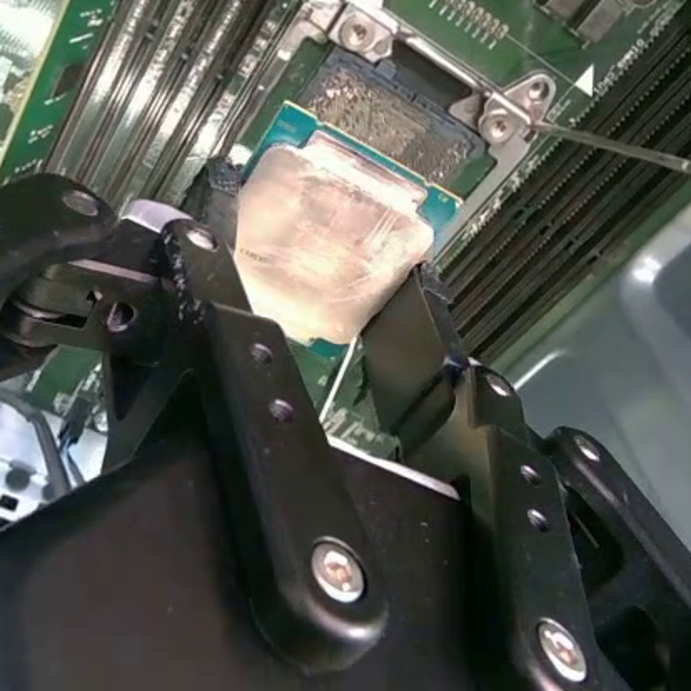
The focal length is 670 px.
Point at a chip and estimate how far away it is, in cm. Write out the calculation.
Location: (334, 232)
Opposite edges: (242, 184), (399, 282)
Size in pixels = sqrt((399 - 242)^2 + (282 - 184)^2) = 185 px
True size ≈ 4.1 cm
Distance = focal length * true size / size in pixels = 670 * 4.1 / 185 = 14.8 cm
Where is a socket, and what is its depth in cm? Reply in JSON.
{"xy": [393, 104], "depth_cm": 17.7}
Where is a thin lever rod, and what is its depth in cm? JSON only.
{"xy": [658, 156], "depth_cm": 13.7}
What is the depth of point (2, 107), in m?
0.183
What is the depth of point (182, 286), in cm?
9.8
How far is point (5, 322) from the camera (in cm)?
9.7
